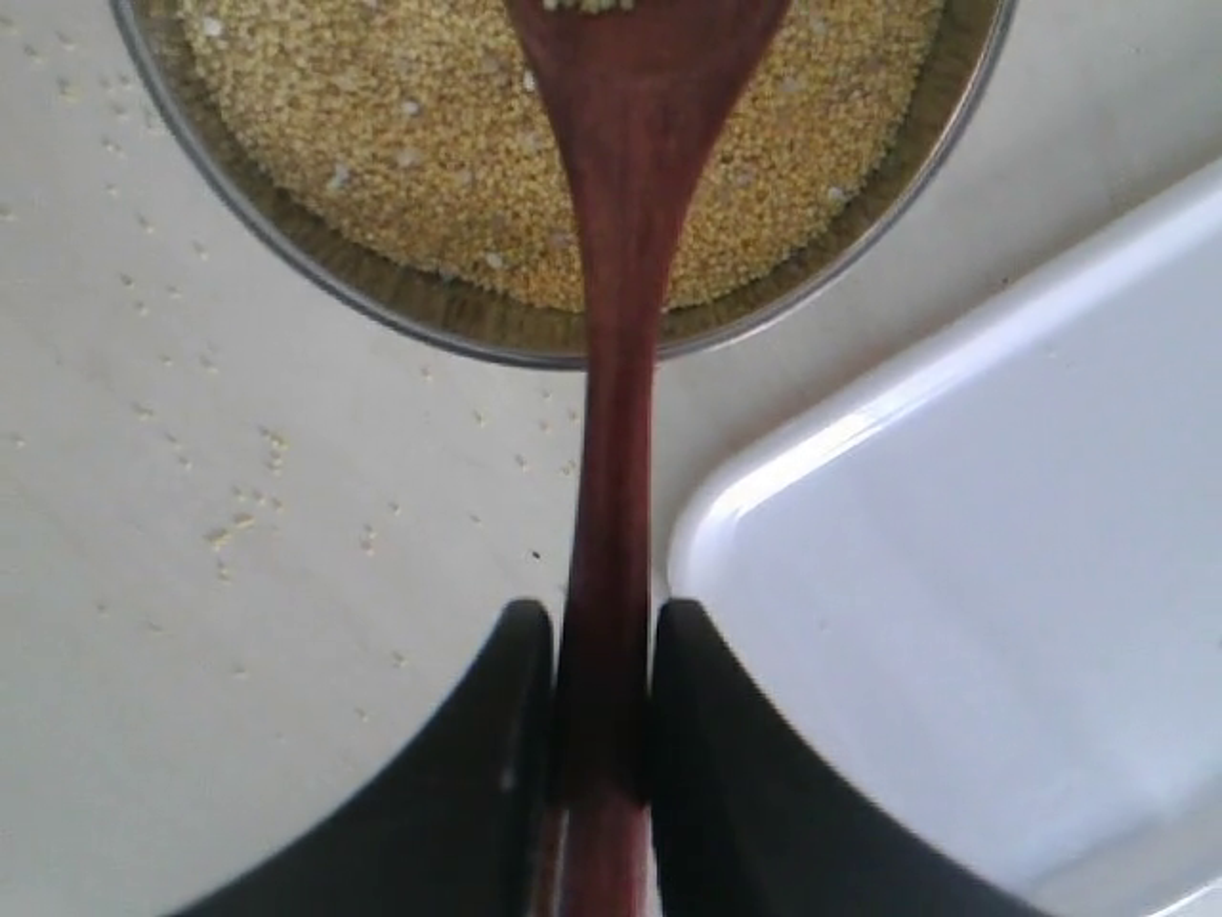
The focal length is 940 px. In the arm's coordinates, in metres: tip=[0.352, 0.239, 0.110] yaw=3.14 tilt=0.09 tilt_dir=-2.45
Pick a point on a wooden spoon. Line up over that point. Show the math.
Wooden spoon: at (642, 85)
Spot straight below the gripper: (602, 668)
Gap right in the image: about 0.004 m
Gap up in the image: about 0.071 m
Image right, in the arm's axes = (cos(yaw), sin(yaw)) = (cos(3.14), sin(3.14)) = (-1.000, 0.002)
Image up, in the arm's axes = (-sin(yaw), cos(yaw)) = (-0.002, -1.000)
Move = gap right * image right + gap up * image up = 0.004 * (-1.000, 0.002) + 0.071 * (-0.002, -1.000) = (-0.004, -0.071) m
New position = tip + move = (0.352, 0.239) + (-0.004, -0.071) = (0.348, 0.168) m
Length of the move = sqrt((-0.004)^2 + (-0.071)^2) = 0.071 m
Lined up before moving (within 0.02 m)? 0.071 >= 0.02, so no
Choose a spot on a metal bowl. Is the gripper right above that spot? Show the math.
Metal bowl: at (455, 316)
Spot straight below the gripper: (602, 668)
Gap right in the image: about -0.022 m
Gap up in the image: about 0.035 m
Image right, in the arm's axes = (cos(yaw), sin(yaw)) = (cos(3.14), sin(3.14)) = (-1.000, 0.002)
Image up, in the arm's axes = (-sin(yaw), cos(yaw)) = (-0.002, -1.000)
Move = gap right * image right + gap up * image up = -0.022 * (-1.000, 0.002) + 0.035 * (-0.002, -1.000) = (0.022, -0.035) m
New position = tip + move = (0.352, 0.239) + (0.022, -0.035) = (0.374, 0.204) m
Length of the move = sqrt(0.022^2 + (-0.035)^2) = 0.041 m
Lined up (within 0.02 m)? 0.041 >= 0.02, so no
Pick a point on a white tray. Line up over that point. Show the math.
White tray: at (961, 568)
Spot straight below the gripper: (602, 668)
Gap right in the image: about 0.106 m
Gap up in the image: about -0.044 m (measured parallel to the ground, though from here the point appears above the landing spot)
Image right, in the arm's axes = (cos(yaw), sin(yaw)) = (cos(3.14), sin(3.14)) = (-1.000, 0.002)
Image up, in the arm's axes = (-sin(yaw), cos(yaw)) = (-0.002, -1.000)
Move = gap right * image right + gap up * image up = 0.106 * (-1.000, 0.002) + (-0.044) * (-0.002, -1.000) = (-0.106, 0.044) m
New position = tip + move = (0.352, 0.239) + (-0.106, 0.044) = (0.246, 0.283) m
Length of the move = sqrt((-0.106)^2 + 0.044^2) = 0.115 m
Lined up before moving (within 0.02 m)? 0.115 >= 0.02, so no
